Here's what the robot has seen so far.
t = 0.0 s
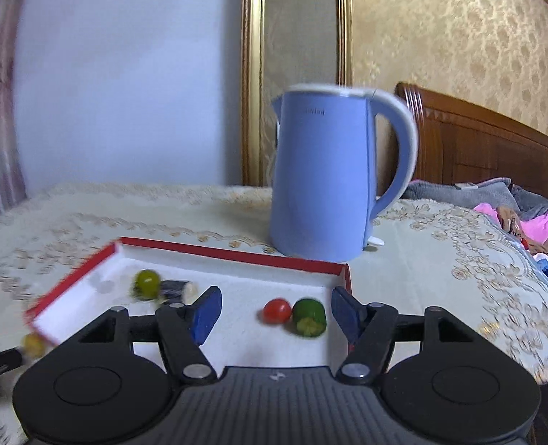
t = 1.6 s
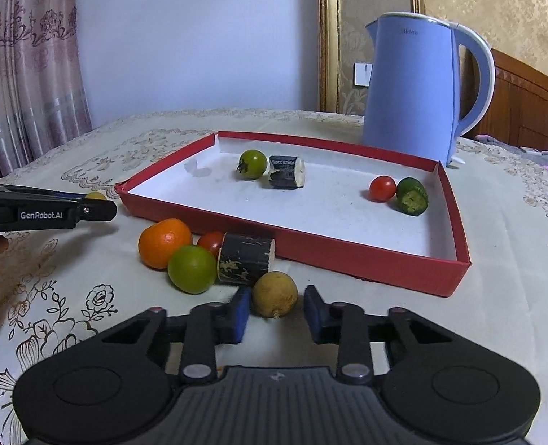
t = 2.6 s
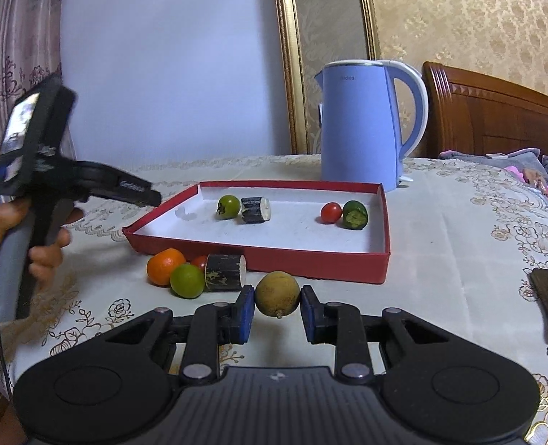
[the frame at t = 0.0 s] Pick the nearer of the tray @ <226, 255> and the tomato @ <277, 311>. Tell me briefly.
The tomato is closer to the camera.

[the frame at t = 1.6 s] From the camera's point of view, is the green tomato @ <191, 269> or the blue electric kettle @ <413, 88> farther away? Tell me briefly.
I'd go with the blue electric kettle.

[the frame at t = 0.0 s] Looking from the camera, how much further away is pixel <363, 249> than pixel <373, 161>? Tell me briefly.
Pixel <363, 249> is farther by 5.6cm.

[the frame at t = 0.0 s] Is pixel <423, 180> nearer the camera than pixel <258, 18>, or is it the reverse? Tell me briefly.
Pixel <258, 18> is nearer.

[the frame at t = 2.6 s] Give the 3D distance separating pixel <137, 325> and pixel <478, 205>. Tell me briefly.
Straight line: 47.5cm.

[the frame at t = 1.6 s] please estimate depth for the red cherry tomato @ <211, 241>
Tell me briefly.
Maybe 19.1cm.

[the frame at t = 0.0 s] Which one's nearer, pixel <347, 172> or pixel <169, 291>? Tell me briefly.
Pixel <169, 291>, I think.

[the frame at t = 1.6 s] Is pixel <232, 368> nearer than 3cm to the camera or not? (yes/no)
no

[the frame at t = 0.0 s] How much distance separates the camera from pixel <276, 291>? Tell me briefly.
29.9cm from the camera.

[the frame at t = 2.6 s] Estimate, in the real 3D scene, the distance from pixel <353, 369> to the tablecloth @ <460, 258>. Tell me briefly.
My estimate is 26.5cm.

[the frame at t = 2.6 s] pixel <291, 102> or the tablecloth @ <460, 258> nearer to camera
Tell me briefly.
the tablecloth @ <460, 258>

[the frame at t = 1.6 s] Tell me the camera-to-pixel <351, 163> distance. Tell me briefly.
32.5cm.

